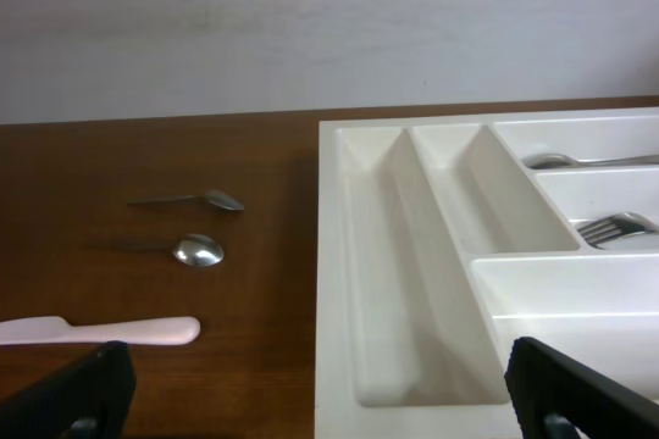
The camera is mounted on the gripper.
In the pointing direction, the distance still to close between the jaws and the white plastic knife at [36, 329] is 14.5 cm.
The TCP must translate sideways to align with the white plastic knife, by 20.4 cm to the left.
The Euclidean distance from the gripper fingertips to the metal spoon at [195, 250] is 25.5 cm.
